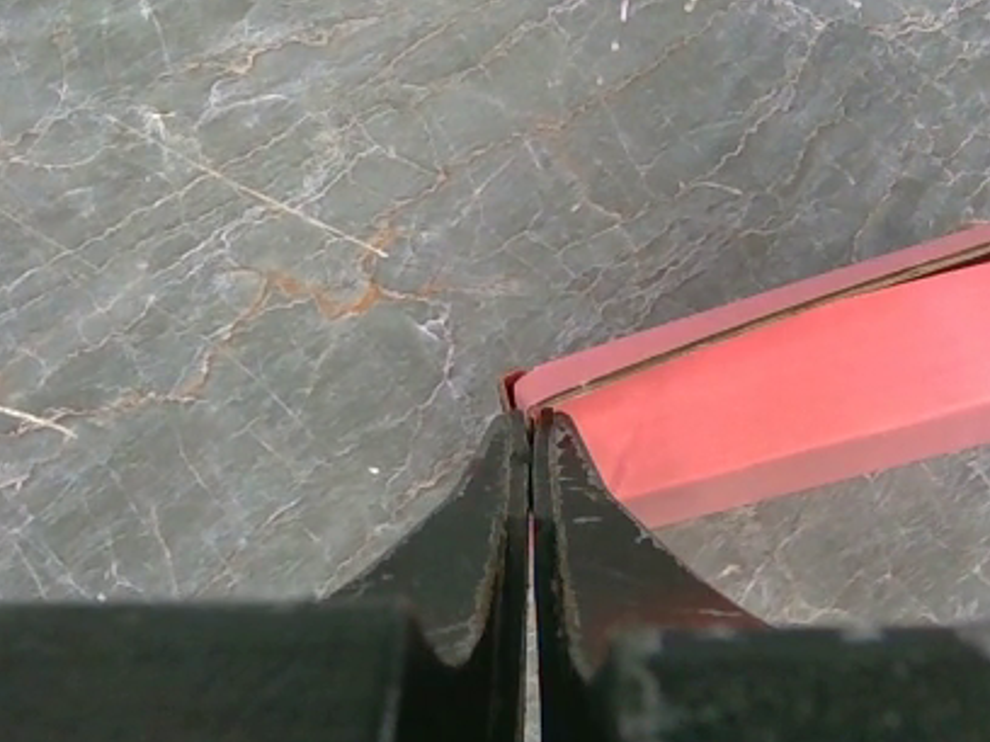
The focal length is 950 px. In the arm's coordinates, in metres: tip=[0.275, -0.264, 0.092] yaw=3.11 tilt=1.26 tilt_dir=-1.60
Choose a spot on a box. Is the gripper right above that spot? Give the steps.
Box: pixel (979, 335)
Going straight down, the gripper lands at: (537, 537)
Error right in the image ≈ 0.076 m
Error up in the image ≈ 0.019 m
Image right, in the arm's axes = (cos(yaw), sin(yaw)) = (cos(3.11), sin(3.11)) = (-1.000, 0.032)
Image up, in the arm's axes = (-sin(yaw), cos(yaw)) = (-0.032, -1.000)
Move = error right * image right + error up * image up = 0.076 * (-1.000, 0.032) + 0.019 * (-0.032, -1.000) = (-0.077, -0.017) m
Target = tip + move = (0.275, -0.264) + (-0.077, -0.017) = (0.198, -0.281) m
Length of the move = sqrt((-0.077)^2 + (-0.017)^2) = 0.079 m
Lined up (within 0.02 m)? 0.079 >= 0.02, so no
